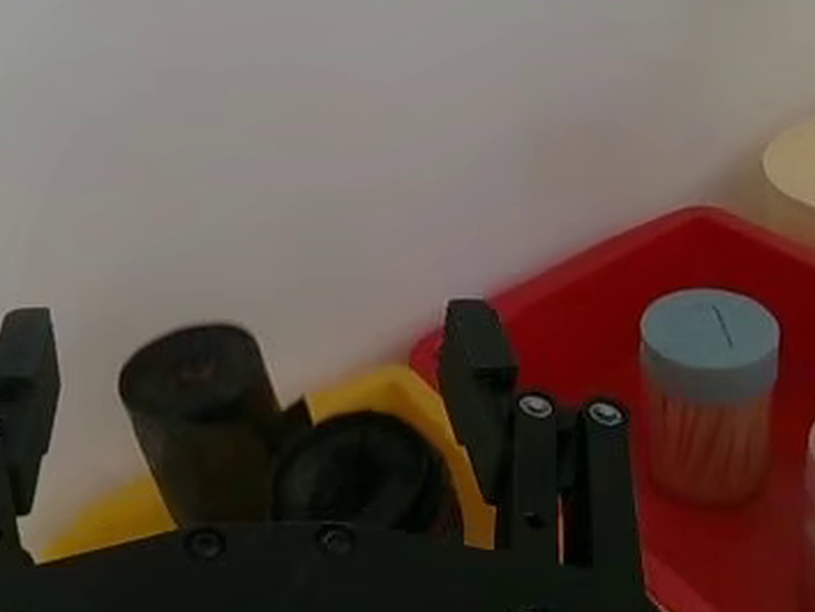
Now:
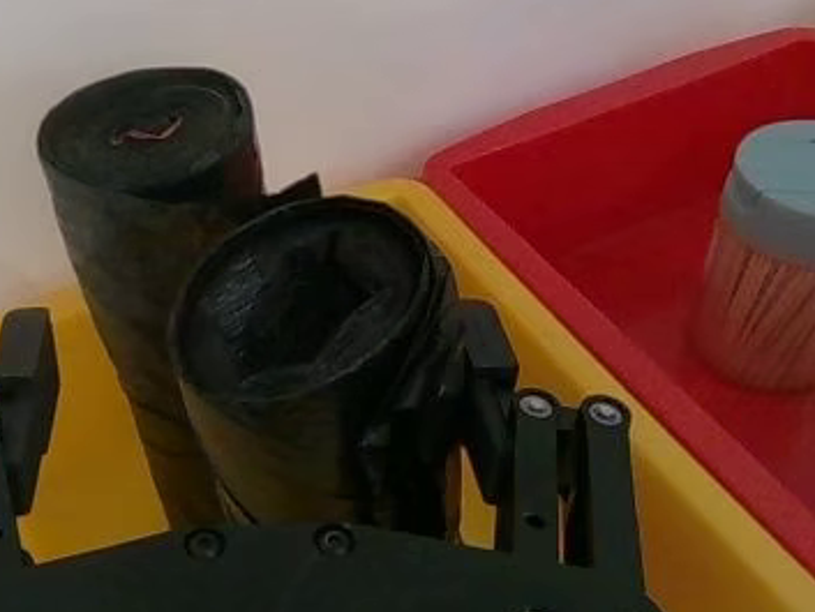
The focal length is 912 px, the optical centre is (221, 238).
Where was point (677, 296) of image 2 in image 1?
[634, 434]
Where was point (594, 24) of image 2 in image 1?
[528, 226]
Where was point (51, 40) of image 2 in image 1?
[115, 301]
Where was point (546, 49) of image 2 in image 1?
[492, 250]
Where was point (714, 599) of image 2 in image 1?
out of view
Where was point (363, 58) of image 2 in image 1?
[348, 279]
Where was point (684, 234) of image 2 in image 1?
[636, 380]
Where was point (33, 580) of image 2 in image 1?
on the gripper
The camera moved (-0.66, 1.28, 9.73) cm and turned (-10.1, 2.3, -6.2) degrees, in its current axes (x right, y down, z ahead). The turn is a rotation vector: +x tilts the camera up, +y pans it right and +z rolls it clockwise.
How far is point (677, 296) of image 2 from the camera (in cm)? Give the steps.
Same point in image 1: (634, 434)
Lens distortion: small
Without the rotation = (634, 434) rotated by (10.1, -2.3, 6.2) degrees = (567, 308)
Disparity in x = 567 - 677 = -110 px
Pixels from centre = 567 - 221 = 346 px
Depth = (focal length × move right - pixels from centre × move ahead) / disparity = (912 × (-0.66) - 346 × 9.73) / (-110) = (-601.92 - 3366.58) / (-110) = -3968.5 / (-110) = 36.1 cm
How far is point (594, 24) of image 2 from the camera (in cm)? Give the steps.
Same point in image 1: (528, 226)
Lens distortion: small
Without the rotation = (528, 226) rotated by (10.1, -2.3, 6.2) degrees = (500, 96)
Disparity in x = 500 - 594 = -94 px
Pixels from centre = 500 - 221 = 279 px
Depth = (focal length × move right - pixels from centre × move ahead) / disparity = (912 × (-0.66) - 279 × 9.73) / (-94) = (-601.92 - 2714.67) / (-94) = -3316.59 / (-94) = 35.3 cm
